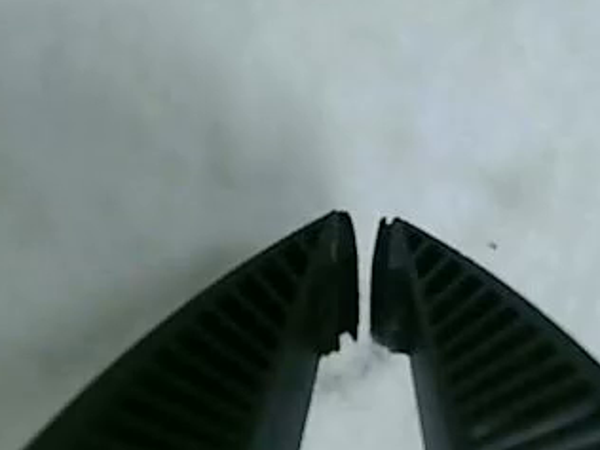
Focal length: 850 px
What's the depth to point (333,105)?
~13.4 centimetres.
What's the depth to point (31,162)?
~12.7 centimetres.
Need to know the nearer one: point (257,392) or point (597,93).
Point (257,392).
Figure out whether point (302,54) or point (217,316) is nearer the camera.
Point (217,316).
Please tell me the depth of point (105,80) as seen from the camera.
~12.8 centimetres.
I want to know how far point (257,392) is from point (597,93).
~8.2 centimetres.
